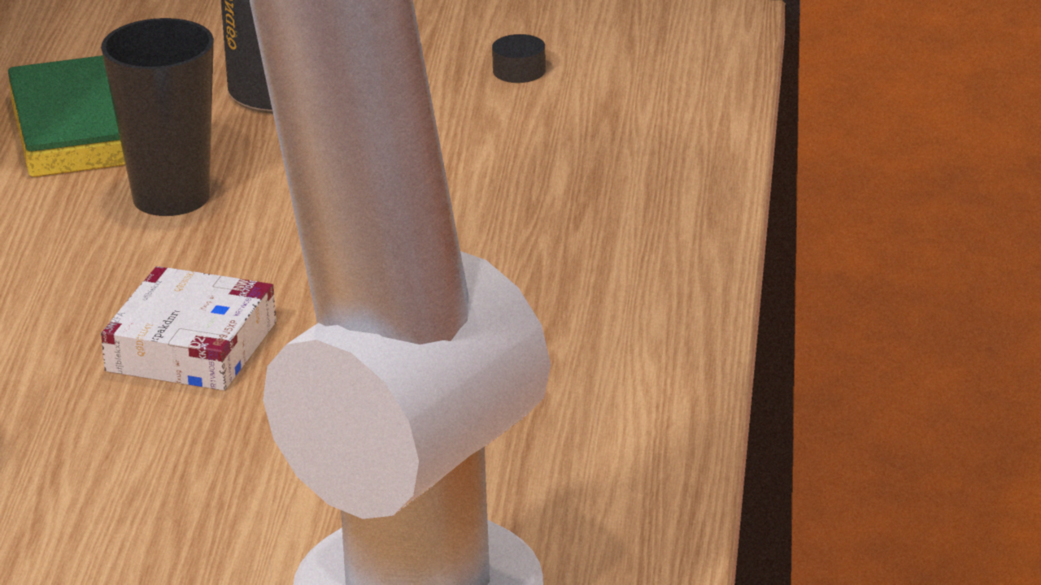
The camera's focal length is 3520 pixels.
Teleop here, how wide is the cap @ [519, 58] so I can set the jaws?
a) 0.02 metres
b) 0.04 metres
b
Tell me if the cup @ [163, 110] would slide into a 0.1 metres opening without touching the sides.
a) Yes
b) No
a
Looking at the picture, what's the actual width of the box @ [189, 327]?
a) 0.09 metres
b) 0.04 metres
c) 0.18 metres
a
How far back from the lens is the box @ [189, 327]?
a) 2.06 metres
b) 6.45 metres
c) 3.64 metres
a
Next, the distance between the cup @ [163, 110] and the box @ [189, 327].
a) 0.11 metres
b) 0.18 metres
b
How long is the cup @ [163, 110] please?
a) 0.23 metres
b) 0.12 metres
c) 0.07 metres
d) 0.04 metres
b
